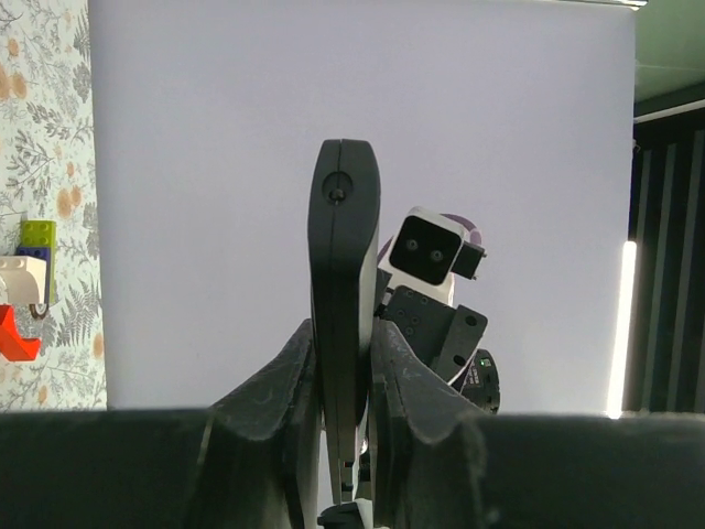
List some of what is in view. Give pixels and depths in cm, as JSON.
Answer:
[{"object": "remote control", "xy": [343, 243], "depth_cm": 8.8}]

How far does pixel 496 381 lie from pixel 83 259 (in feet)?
2.039

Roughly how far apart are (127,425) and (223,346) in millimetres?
836

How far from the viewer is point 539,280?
2.891 ft

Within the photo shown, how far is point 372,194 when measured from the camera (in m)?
0.091

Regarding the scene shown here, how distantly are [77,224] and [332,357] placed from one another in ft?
2.300

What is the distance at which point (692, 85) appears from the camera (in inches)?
80.35

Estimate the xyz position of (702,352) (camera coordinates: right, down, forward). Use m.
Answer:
(1.519, 0.380, 2.012)

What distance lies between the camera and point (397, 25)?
0.808 metres

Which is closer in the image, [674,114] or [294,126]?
[294,126]

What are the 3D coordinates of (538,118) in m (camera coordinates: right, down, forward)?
(0.335, -0.263, 0.850)

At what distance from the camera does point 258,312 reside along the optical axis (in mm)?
832

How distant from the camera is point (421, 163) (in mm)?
837

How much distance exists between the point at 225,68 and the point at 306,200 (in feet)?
0.825

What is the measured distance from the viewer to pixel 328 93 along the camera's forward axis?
0.807 meters

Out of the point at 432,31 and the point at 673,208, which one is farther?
the point at 673,208

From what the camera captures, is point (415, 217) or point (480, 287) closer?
point (415, 217)

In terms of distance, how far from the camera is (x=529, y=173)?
85.8 centimetres
